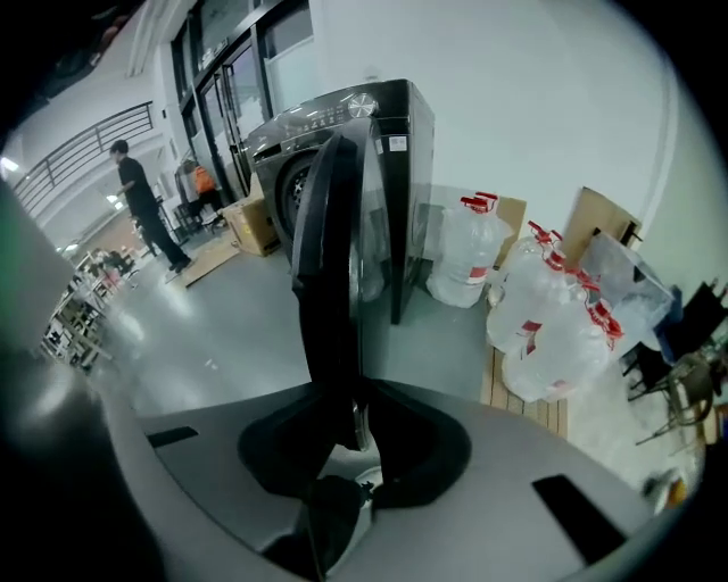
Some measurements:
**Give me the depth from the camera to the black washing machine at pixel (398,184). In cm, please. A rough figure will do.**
36 centimetres

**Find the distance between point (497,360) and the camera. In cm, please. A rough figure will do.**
64 centimetres

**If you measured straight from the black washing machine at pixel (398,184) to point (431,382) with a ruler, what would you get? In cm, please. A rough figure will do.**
66 centimetres

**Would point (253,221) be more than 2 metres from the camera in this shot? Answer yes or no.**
No

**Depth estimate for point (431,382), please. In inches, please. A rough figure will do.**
23 inches

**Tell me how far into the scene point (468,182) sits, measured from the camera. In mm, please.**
820 millimetres

